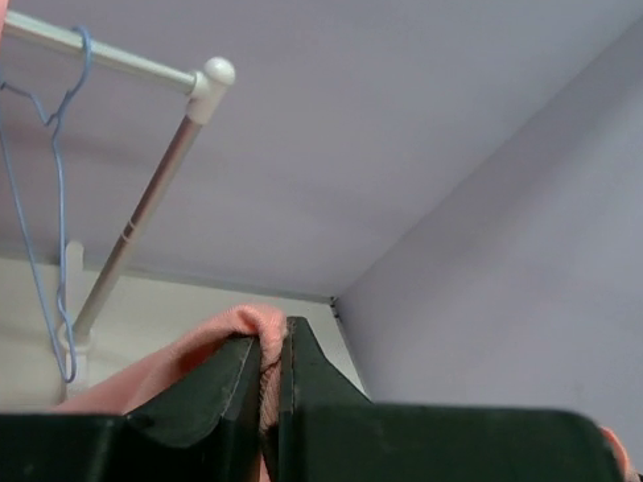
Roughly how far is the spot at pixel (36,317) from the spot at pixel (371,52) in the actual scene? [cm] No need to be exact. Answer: It comes to 63 centimeters.
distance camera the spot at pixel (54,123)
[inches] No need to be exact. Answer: 26 inches or so.
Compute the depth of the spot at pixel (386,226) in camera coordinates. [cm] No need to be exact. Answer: Roughly 111 centimeters from the viewpoint.
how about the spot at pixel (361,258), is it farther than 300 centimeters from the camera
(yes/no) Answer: no
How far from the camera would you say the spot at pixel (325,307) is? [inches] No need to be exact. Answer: About 47 inches.
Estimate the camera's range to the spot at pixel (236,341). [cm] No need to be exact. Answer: I'd estimate 12 centimeters.
